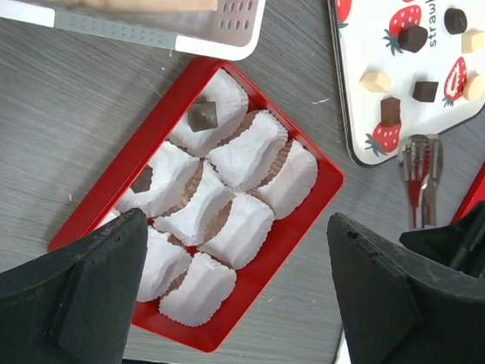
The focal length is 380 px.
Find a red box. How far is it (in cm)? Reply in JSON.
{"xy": [205, 337], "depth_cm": 42.6}
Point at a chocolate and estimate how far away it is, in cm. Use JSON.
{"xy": [413, 37], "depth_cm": 45.1}
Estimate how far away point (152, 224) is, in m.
0.38
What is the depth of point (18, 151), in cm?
32.3
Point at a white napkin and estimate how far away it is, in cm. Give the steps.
Position in the image: (189, 305)
Opposite edges: (177, 321), (220, 264)
Span in pixels = √((220 − 177)² + (321 − 264)²) = 71 px
Real span ≈ 8.2 cm
Depth = focal length × real span / span in pixels = 380 × 8.2 / 71 = 43.9 cm
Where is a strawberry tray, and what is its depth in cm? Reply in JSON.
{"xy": [413, 5], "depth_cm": 45.3}
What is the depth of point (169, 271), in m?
0.41
